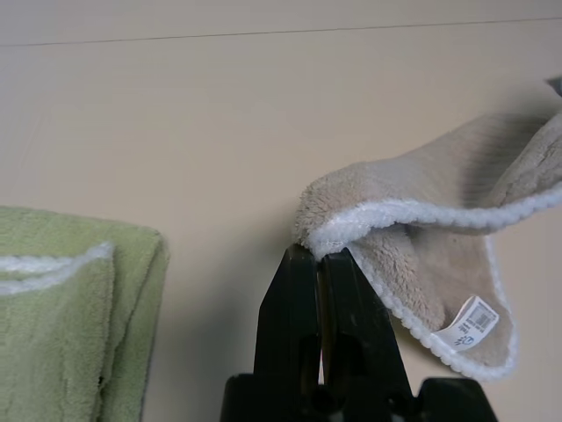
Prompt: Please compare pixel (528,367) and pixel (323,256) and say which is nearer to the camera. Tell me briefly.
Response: pixel (323,256)

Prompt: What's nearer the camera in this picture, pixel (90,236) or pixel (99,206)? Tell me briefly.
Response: That would be pixel (90,236).

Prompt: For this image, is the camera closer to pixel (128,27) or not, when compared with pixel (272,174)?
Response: Nope

